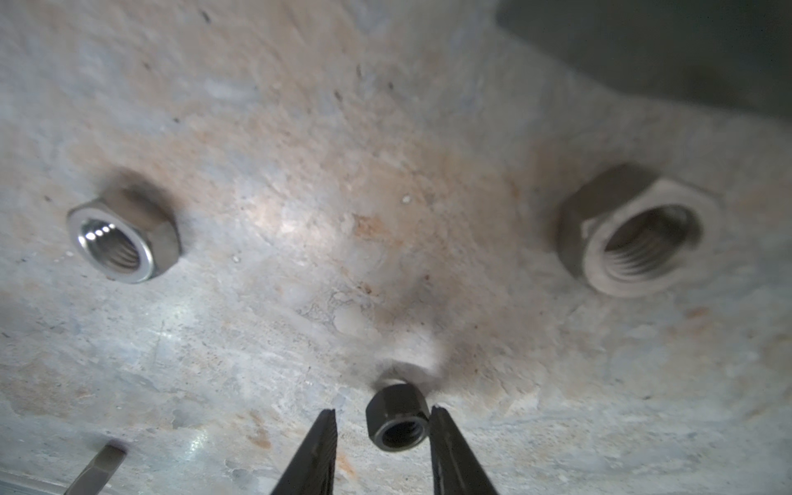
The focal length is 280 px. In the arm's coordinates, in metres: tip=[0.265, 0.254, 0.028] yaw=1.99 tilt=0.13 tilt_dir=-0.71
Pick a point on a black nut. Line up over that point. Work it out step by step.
Black nut: pixel (397, 411)
Where the gripper would land: (378, 426)
Error right in the image ≈ 0.006 m
Error up in the image ≈ 0.007 m
Image right, in the arm's axes = (cos(yaw), sin(yaw)) = (cos(1.99), sin(1.99)) = (-0.407, 0.913)
Image up, in the arm's axes = (-sin(yaw), cos(yaw)) = (-0.913, -0.407)
Move = error right · image right + error up · image up = 0.006 · (-0.407, 0.913) + 0.007 · (-0.913, -0.407) = (-0.009, 0.003) m
Target = tip + move = (0.265, 0.254) + (-0.009, 0.003) = (0.256, 0.257) m
Distance to move = √((-0.009)² + 0.003²) = 0.009 m
Lined up before the move (within 0.02 m)? 0.009 < 0.02, so yes
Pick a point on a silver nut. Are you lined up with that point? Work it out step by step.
Silver nut: pixel (639, 225)
Where the gripper would land: (378, 426)
Error right in the image ≈ 0.061 m
Error up in the image ≈ 0.067 m
Image right, in the arm's axes = (cos(yaw), sin(yaw)) = (cos(1.99), sin(1.99)) = (-0.407, 0.913)
Image up, in the arm's axes = (-sin(yaw), cos(yaw)) = (-0.913, -0.407)
Move = error right · image right + error up · image up = 0.061 · (-0.407, 0.913) + 0.067 · (-0.913, -0.407) = (-0.086, 0.028) m
Target = tip + move = (0.265, 0.254) + (-0.086, 0.028) = (0.179, 0.282) m
Distance to move = √((-0.086)² + 0.028²) = 0.090 m
Lined up (within 0.02 m)? 0.090 ≥ 0.02, so no
